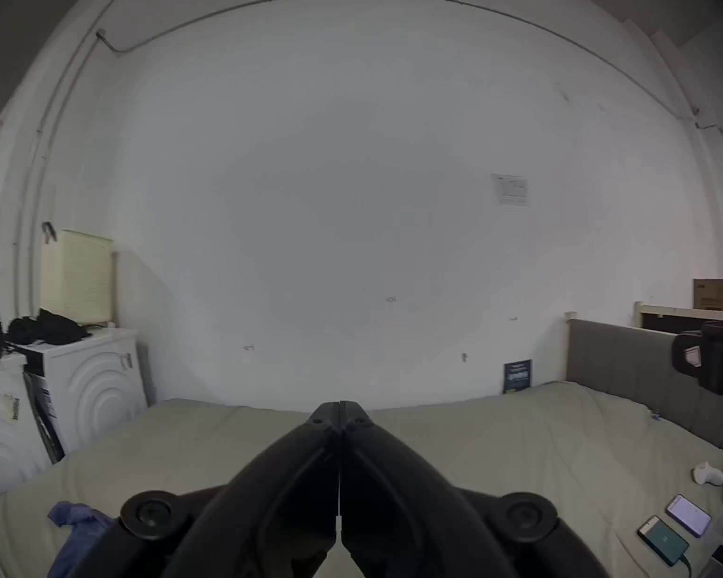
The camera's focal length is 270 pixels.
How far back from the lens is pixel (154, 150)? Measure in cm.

About 112.0 centimeters.

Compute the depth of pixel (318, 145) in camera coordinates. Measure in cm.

About 113.9 centimeters.

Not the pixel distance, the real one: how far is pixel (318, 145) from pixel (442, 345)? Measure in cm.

About 108.7 centimeters.

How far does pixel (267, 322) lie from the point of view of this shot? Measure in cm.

About 113.3 centimeters.

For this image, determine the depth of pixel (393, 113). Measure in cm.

About 114.1 centimeters.

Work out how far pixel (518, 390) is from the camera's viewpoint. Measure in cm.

About 112.7 centimeters.

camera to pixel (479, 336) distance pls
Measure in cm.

About 115.9 centimeters.

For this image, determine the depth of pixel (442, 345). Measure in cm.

About 115.4 centimeters.

